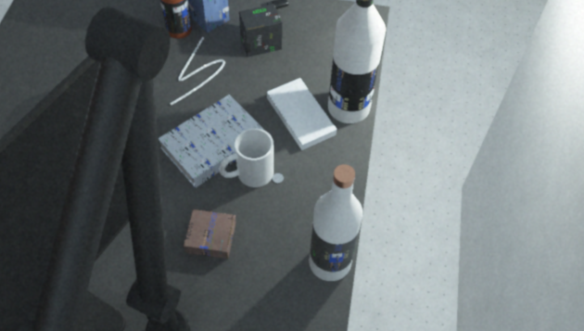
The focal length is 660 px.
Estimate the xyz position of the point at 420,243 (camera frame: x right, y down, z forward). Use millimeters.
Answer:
(396, 240, 2039)

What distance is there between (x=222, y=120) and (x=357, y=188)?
0.981 feet

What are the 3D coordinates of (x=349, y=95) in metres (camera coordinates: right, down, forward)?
(0.112, -0.137, 1.277)

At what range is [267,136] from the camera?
1224mm

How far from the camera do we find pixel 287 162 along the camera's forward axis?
1.301 metres

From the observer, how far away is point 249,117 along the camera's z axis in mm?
1318

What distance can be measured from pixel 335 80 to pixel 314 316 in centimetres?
44.7

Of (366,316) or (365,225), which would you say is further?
(365,225)

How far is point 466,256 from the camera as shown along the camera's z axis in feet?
6.260

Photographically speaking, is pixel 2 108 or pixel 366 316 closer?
pixel 2 108

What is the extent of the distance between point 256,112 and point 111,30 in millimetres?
771

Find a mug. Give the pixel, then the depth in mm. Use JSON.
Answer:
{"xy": [252, 148], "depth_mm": 1276}

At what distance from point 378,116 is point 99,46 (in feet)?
5.775

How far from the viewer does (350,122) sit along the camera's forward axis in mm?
1354

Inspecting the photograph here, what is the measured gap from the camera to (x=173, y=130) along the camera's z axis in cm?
129.7

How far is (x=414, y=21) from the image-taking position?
2545 millimetres

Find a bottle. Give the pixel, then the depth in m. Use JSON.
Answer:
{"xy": [336, 227], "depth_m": 1.006}

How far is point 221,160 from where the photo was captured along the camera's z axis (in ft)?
4.141

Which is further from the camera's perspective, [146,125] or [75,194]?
[146,125]
